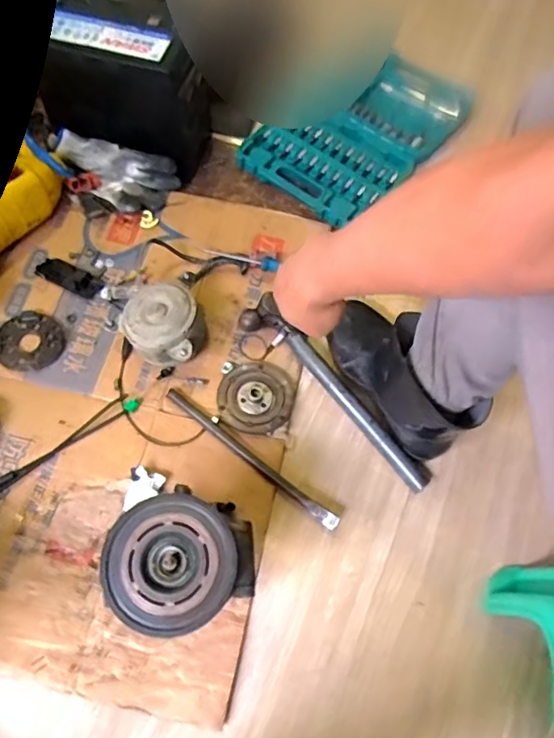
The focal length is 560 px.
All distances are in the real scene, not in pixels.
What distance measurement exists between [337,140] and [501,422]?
20.94 inches

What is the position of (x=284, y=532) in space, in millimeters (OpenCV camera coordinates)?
(9, 199, 683)

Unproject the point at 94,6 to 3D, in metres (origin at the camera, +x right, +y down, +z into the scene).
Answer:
(-0.254, -0.502, 0.777)

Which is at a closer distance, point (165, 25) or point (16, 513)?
point (16, 513)

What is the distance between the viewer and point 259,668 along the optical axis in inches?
24.32

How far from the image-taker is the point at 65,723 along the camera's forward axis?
1.930ft

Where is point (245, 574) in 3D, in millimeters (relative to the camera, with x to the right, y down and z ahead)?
(-30, 195, 533)

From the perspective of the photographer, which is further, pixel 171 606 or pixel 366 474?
pixel 366 474

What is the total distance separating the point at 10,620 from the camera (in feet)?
2.05

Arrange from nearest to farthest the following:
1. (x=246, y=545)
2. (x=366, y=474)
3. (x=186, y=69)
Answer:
(x=246, y=545), (x=366, y=474), (x=186, y=69)

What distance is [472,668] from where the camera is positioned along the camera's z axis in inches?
24.83

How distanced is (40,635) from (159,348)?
0.35m

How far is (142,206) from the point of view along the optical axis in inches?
33.75

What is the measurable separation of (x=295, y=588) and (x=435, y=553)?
0.18 meters

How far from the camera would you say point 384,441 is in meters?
0.71

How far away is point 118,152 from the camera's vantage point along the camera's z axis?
2.777 feet

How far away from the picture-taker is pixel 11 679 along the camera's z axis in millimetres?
600

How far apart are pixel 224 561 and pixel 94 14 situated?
29.20 inches

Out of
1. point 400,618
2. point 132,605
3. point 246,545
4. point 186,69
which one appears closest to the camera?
point 132,605

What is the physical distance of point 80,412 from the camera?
2.385 feet

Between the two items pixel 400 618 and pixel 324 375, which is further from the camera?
pixel 324 375

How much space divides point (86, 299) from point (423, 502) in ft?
1.75

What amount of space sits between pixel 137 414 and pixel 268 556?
0.24 m
